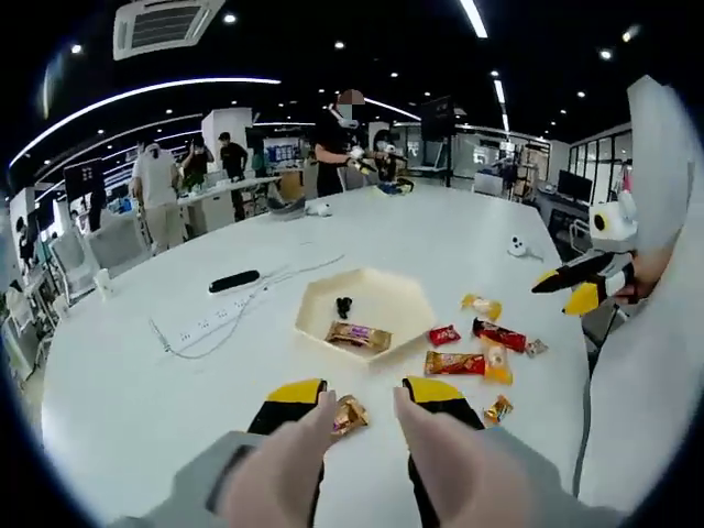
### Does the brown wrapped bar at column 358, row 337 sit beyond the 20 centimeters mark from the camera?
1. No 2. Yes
2

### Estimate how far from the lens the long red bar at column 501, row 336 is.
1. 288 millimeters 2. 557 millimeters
1

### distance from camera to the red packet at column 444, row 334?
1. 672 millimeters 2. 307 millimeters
2

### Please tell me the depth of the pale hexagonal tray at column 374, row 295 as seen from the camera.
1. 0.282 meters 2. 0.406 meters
2

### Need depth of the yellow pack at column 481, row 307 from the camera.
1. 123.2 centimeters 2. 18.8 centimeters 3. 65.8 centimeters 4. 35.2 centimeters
4

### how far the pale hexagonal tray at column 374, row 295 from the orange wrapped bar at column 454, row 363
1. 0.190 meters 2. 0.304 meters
1

